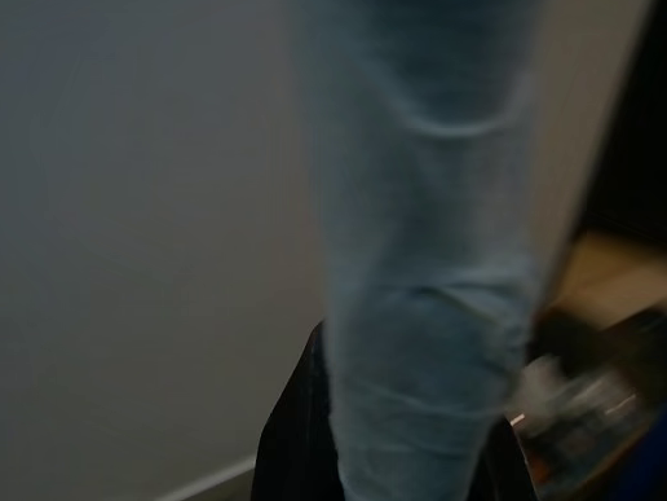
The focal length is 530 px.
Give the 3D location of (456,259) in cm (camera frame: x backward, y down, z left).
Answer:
(-5.5, 0.1, -1.3)

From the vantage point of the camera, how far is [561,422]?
0.879m

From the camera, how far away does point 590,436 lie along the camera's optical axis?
2.828 ft

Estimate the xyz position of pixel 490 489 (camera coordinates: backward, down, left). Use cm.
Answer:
(-6.7, 3.1, -2.0)

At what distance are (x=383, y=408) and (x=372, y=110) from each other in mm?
32

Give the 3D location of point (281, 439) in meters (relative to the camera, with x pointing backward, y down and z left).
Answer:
(-0.074, 0.027, 0.007)

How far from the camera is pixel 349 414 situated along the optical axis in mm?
61

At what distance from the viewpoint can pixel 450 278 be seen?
2.17 inches

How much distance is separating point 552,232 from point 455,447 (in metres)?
0.868

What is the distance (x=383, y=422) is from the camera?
0.194 feet

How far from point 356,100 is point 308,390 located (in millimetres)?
43

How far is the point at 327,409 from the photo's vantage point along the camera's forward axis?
7.3 centimetres

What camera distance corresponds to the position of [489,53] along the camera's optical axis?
4.8cm

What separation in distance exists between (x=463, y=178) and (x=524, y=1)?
0.016m

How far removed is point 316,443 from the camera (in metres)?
0.070

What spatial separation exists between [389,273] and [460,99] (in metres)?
0.019

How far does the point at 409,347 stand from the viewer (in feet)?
0.187
